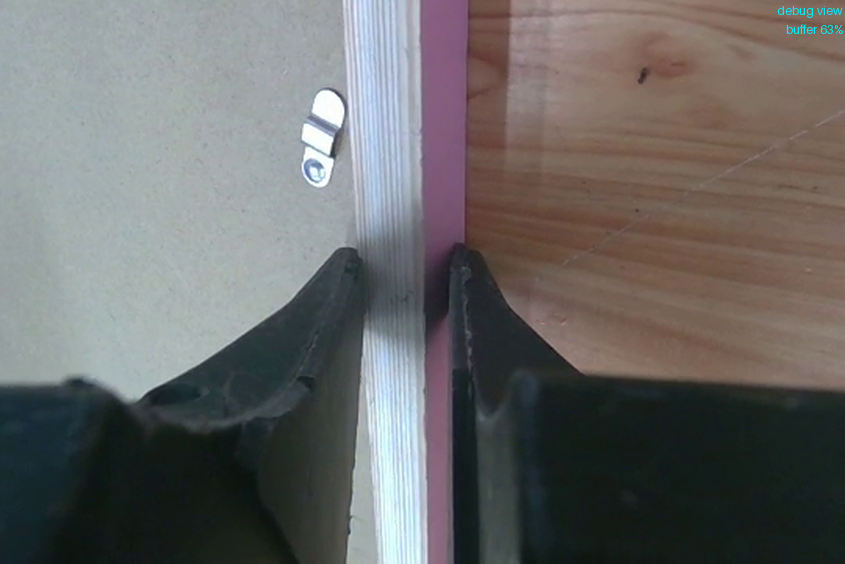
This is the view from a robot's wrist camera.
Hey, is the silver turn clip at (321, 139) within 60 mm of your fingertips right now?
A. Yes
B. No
A
